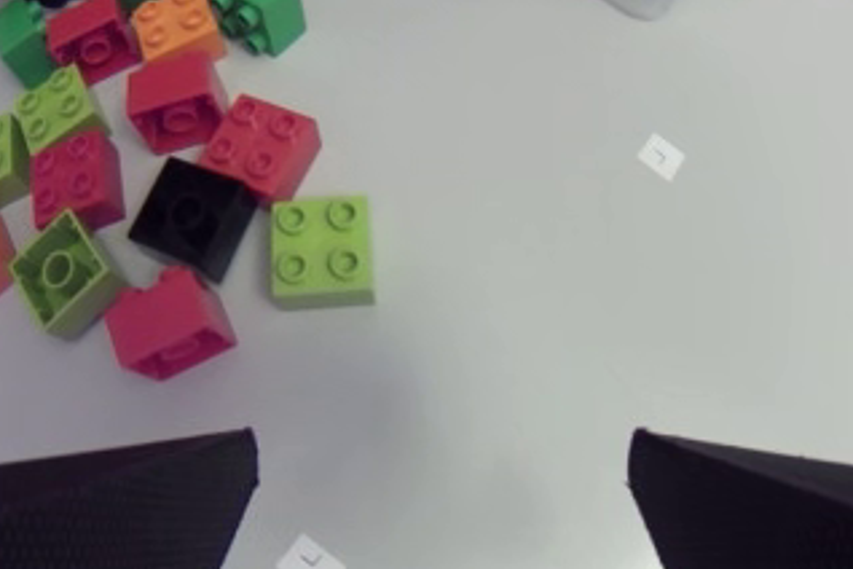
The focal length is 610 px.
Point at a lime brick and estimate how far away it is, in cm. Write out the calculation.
Pixel: (320, 248)
Edges: (321, 197), (321, 307)
Span in pixels = 307 - 197 = 110 px
Physical span ~ 3.5 cm
Distance = focal length * physical span / span in pixels = 610 * 3.5 / 110 = 19.4 cm
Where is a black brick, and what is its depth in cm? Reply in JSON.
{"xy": [191, 218], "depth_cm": 18.8}
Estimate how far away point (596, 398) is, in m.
0.198
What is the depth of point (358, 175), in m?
0.215
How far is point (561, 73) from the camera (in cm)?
23.3
